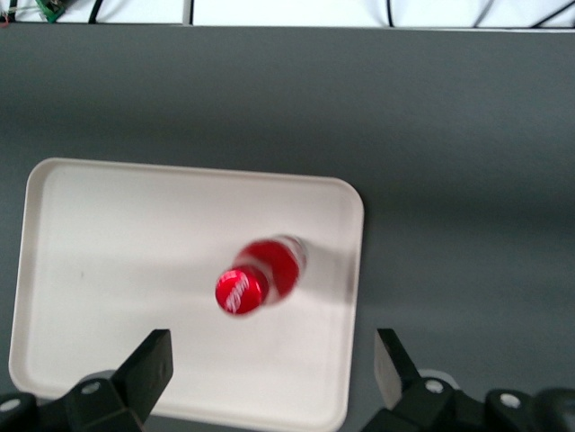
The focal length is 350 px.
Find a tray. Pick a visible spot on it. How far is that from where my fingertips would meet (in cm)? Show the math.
Where the fingertips would meet: at (270, 335), depth ≈ 15.5 cm
Tray: at (117, 270), depth ≈ 38.9 cm
Forward = object depth - fingertip depth = 38.9 - 15.5 = 23.4 cm
Right of the fingertips ≈ -18.8 cm
Down from the fingertips ≈ 0.8 cm
Distance = √(forward² + right² + down²) = √(23.4² + (-18.8)² + 0.8²) = 30.0 cm
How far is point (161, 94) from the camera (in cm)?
38.9
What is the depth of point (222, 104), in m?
0.382
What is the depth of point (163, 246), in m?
0.385
